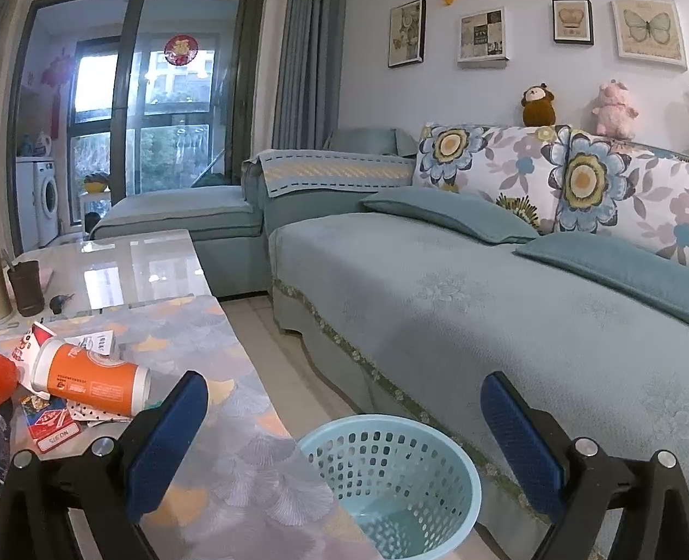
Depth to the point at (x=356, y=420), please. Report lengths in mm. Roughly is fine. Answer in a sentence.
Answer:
Looking through the camera, the point at (x=356, y=420) is about 489 mm away.
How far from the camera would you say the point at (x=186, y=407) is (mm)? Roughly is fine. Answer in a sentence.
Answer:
Relative to the camera, the point at (x=186, y=407) sits at a depth of 86 mm.
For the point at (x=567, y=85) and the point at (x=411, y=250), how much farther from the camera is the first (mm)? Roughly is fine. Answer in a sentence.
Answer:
The front-to-back separation from the point at (x=411, y=250) back to the point at (x=567, y=85) is 146 mm.
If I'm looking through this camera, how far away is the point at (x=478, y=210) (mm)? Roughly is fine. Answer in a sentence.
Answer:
The estimated depth of the point at (x=478, y=210) from the camera is 907 mm.
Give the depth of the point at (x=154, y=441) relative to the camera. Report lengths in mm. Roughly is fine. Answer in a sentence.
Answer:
The estimated depth of the point at (x=154, y=441) from the camera is 67 mm.
